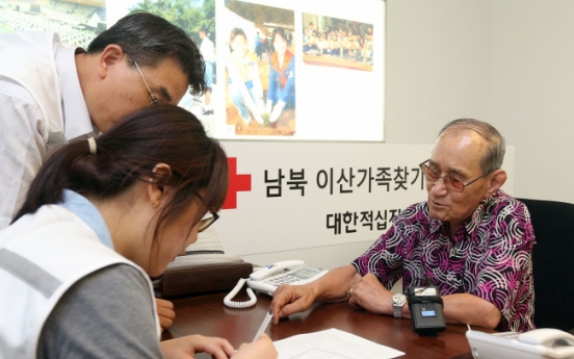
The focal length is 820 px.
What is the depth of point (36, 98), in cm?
154.1
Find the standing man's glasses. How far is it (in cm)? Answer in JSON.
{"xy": [146, 82], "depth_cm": 162.8}
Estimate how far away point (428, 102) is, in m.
3.344
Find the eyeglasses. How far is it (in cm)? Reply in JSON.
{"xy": [446, 179], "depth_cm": 183.2}
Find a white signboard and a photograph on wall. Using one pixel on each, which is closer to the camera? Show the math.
White signboard: pixel (318, 194), depth ≈ 236.7 cm
Photograph on wall: pixel (337, 43), depth ≈ 298.7 cm
Comparison: 236.7 < 298.7
Closer: white signboard
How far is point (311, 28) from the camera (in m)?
2.902
